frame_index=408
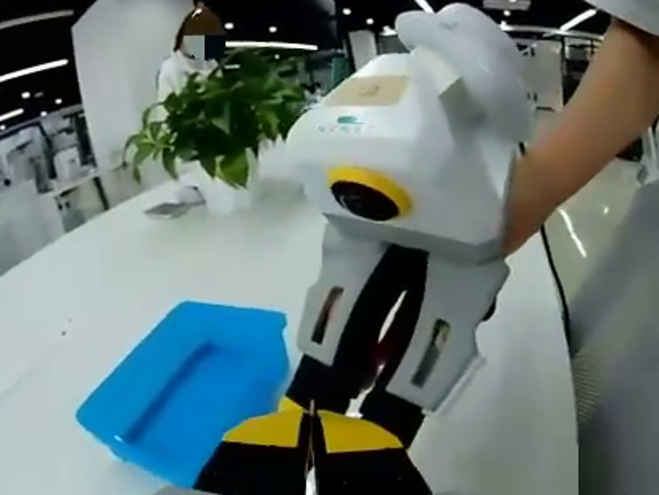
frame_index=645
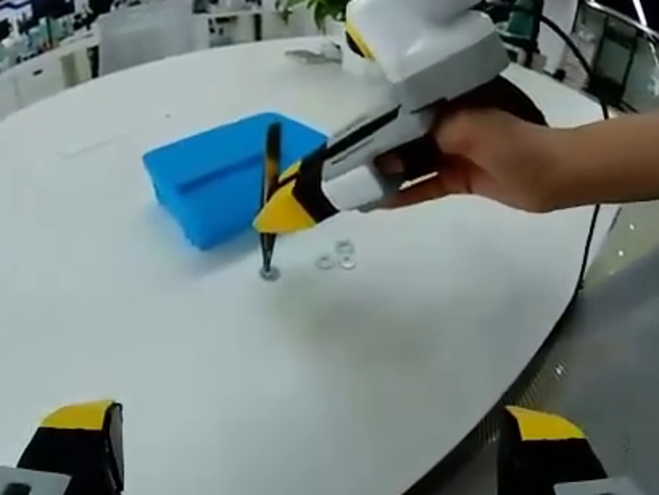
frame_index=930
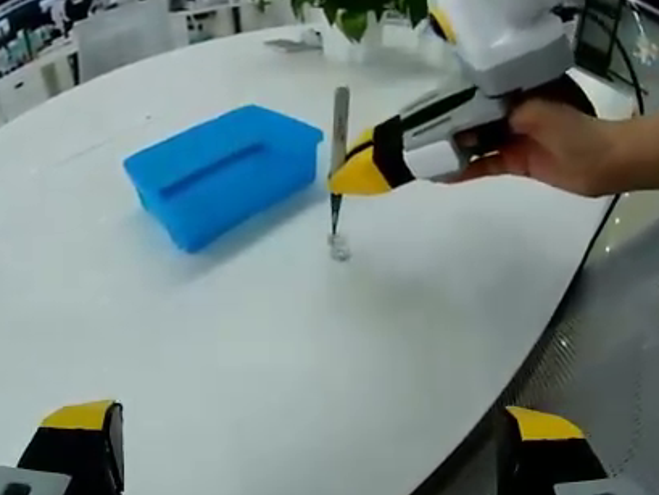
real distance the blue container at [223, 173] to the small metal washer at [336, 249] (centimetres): 16.2
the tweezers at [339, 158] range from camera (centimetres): 23.3
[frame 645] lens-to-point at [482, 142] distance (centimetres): 15.2
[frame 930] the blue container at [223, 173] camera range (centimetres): 35.2
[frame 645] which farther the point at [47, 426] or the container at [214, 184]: container at [214, 184]
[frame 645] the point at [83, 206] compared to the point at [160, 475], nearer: point at [160, 475]
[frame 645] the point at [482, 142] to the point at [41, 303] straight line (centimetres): 35.5
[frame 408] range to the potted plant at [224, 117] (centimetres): 54.6
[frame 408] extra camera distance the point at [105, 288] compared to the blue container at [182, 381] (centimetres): 18.7
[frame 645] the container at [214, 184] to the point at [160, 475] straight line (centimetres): 28.7
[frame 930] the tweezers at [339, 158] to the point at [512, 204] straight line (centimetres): 22.0
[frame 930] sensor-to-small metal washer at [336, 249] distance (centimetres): 28.1
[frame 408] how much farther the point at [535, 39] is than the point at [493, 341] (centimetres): 389.3
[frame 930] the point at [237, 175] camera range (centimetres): 35.1
